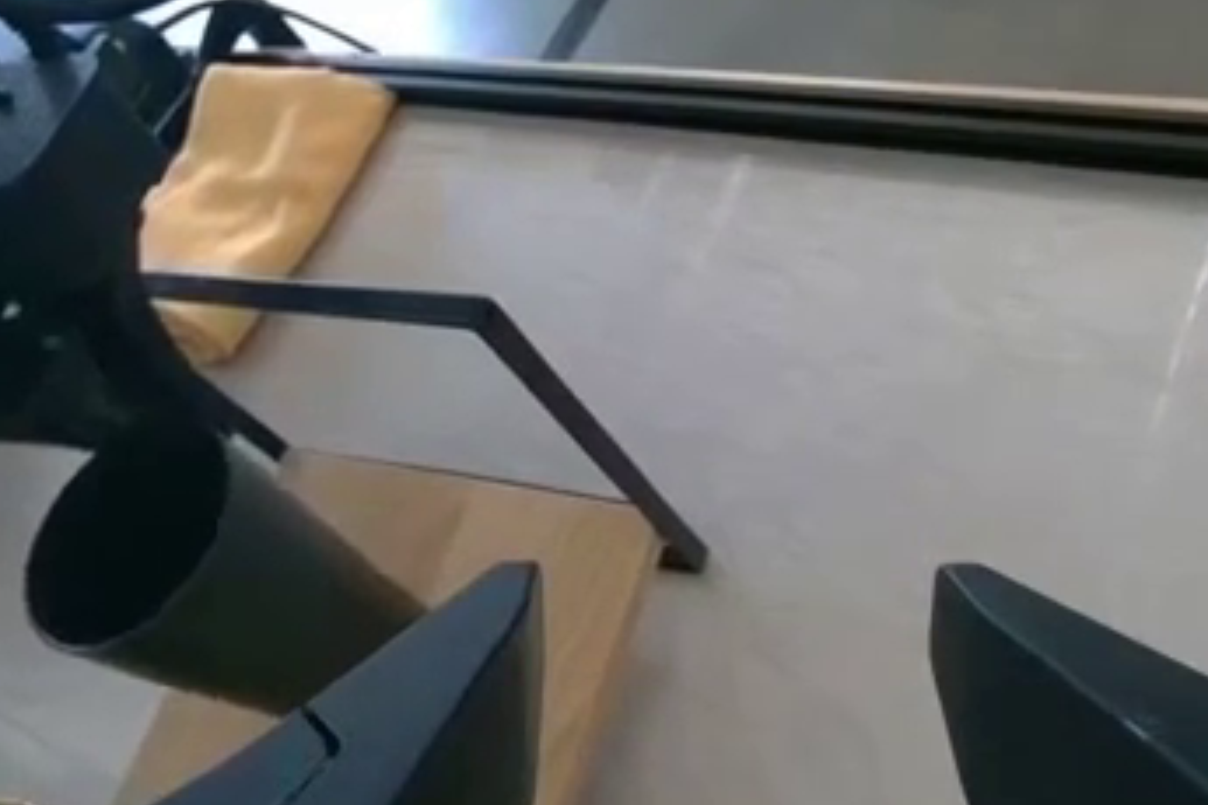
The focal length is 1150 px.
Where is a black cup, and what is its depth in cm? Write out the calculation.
Pixel: (201, 589)
Edges: (135, 671), (289, 499)
Span in pixels = sqrt((289 - 135)^2 + (671 - 499)^2) = 231 px
True span ≈ 6.5 cm
Depth = focal length * true span / span in pixels = 1150 * 6.5 / 231 = 32.4 cm
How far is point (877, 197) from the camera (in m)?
0.52
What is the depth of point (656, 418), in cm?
50.8
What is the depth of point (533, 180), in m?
0.62
